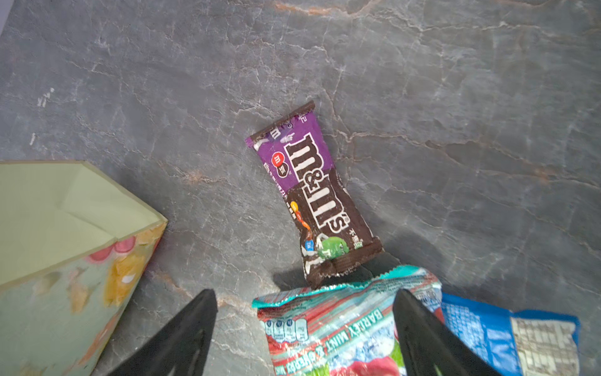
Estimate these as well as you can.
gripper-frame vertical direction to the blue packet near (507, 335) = down
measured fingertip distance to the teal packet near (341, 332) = 5.8 cm
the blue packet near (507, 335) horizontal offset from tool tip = right by 11.1 cm
